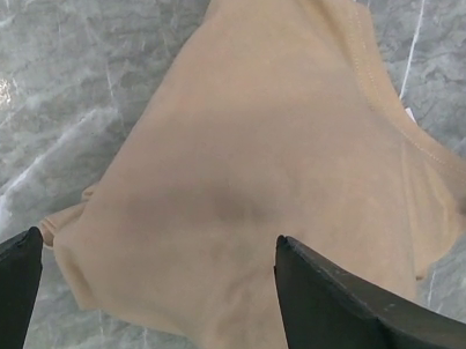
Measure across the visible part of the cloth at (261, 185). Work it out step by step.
True size ≈ 18.3 cm
Edge pixels: (149, 104), (414, 296)
Apparent size = sqrt((414 - 149)^2 + (296 - 104)^2) = 327 px
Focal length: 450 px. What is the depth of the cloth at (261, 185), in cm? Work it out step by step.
Distance = focal length * true size / apparent size = 450 * 18.3 / 327 = 25.2 cm
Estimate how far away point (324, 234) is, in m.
0.246
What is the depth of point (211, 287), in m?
0.243
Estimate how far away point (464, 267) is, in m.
0.370
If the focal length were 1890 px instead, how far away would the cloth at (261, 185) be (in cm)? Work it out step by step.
Distance = focal length * true size / apparent size = 1890 * 18.3 / 327 = 105.8 cm
